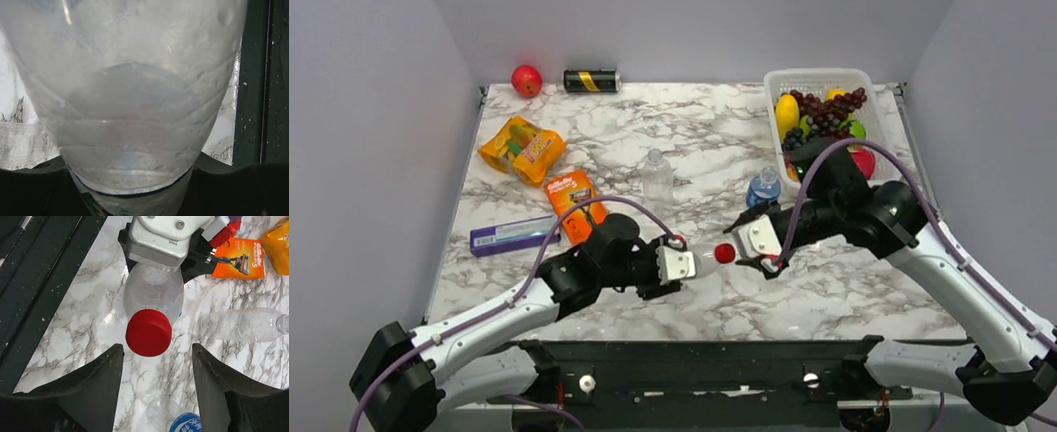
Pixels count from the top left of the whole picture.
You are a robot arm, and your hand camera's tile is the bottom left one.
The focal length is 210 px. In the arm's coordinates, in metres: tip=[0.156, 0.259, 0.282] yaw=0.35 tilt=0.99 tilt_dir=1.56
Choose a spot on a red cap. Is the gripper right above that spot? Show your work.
Red cap: at (148, 331)
Where the gripper would land: (157, 348)
Gap right in the image ≈ -0.009 m
Gap up in the image ≈ 0.013 m
Image right, in the arm's axes = (cos(yaw), sin(yaw)) = (cos(0.35), sin(0.35)) = (0.939, 0.343)
Image up, in the arm's axes = (-sin(yaw), cos(yaw)) = (-0.343, 0.939)
Move = gap right × image right + gap up × image up = -0.009 × (0.939, 0.343) + 0.013 × (-0.343, 0.939) = (-0.013, 0.009) m
New position = tip + move = (0.156, 0.259) + (-0.013, 0.009) = (0.143, 0.268) m
Distance to move = √((-0.013)² + 0.009²) = 0.016 m
Lined up (within 0.02 m)? 0.016 < 0.02, so yes
